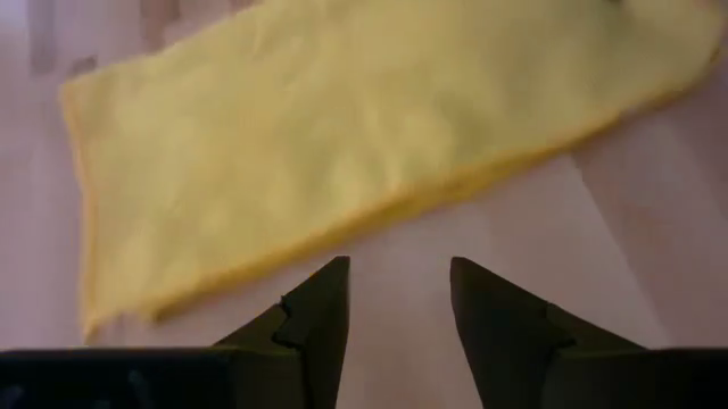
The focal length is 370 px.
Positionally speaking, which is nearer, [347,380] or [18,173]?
[347,380]

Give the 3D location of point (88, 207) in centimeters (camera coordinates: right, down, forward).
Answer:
(-14.6, 0.0, 19.1)

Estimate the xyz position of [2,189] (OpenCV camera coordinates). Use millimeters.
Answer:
(-202, -10, 202)

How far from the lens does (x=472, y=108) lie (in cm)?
17.6

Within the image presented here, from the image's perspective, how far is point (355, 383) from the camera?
0.492 ft

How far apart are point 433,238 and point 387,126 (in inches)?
2.32

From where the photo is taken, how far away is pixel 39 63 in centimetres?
22.4

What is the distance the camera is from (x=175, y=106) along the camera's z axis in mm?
201

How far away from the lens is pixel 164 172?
0.625 ft

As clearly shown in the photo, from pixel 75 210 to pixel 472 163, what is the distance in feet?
0.67

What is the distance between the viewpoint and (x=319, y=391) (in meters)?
0.07

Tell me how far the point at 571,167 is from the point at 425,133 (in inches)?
2.60

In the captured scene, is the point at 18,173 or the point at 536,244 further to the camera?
the point at 18,173

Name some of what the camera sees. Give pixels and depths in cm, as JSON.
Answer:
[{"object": "yellow towel", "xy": [340, 125], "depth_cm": 18.3}]

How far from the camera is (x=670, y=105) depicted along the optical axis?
0.16m

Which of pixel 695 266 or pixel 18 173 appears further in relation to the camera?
pixel 18 173

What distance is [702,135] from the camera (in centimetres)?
15.7

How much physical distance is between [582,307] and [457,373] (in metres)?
0.06
